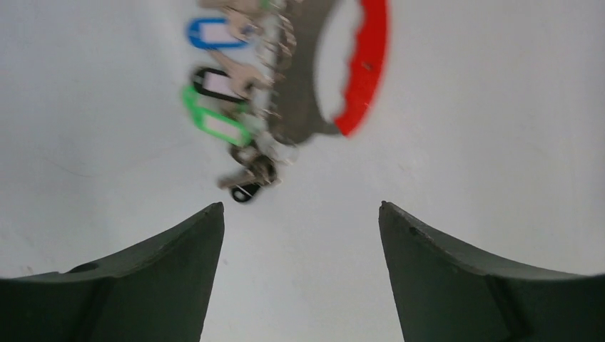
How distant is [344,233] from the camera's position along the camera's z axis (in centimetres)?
28.6

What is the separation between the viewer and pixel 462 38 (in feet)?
0.827

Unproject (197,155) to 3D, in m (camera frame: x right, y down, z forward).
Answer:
(-0.090, -0.013, 0.260)

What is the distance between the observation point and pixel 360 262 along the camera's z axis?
0.294 metres

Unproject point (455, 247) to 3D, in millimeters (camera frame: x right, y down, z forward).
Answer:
(45, 23, 90)

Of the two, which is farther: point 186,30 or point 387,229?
point 186,30

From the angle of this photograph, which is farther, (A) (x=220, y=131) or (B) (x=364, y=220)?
(B) (x=364, y=220)

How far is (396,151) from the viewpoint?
0.271 meters

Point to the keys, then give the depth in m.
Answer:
(245, 77), 0.248 m

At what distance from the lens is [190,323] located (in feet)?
0.348

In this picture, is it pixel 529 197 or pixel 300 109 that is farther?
pixel 529 197

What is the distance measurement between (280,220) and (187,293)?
17.7 cm

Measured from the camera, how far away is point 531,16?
252mm

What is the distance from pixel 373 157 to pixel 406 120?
1.66 inches

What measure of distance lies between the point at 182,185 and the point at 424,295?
0.735ft

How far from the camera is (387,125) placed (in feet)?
0.869

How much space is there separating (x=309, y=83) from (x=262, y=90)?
3.8cm

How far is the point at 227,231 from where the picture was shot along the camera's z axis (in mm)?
277

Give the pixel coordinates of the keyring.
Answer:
[222, 125]
